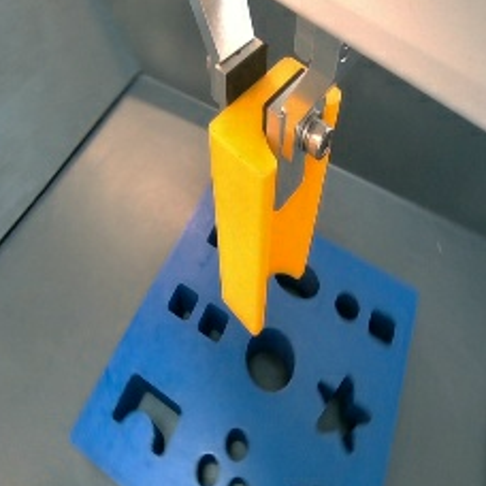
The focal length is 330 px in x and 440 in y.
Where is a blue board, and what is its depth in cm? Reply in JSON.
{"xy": [190, 410], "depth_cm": 27.0}
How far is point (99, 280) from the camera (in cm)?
37.1
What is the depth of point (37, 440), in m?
0.303
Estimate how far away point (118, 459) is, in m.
0.254
